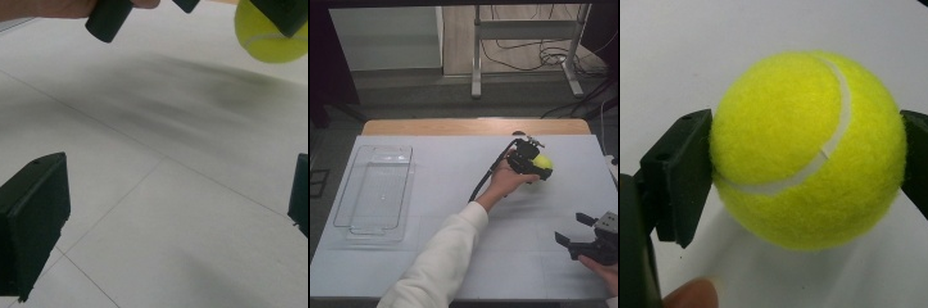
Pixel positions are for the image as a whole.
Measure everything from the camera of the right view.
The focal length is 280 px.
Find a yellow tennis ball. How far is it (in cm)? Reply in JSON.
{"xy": [806, 150], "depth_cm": 6.1}
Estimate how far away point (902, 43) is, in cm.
22.7
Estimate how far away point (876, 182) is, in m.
0.07
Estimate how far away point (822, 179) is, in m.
0.06
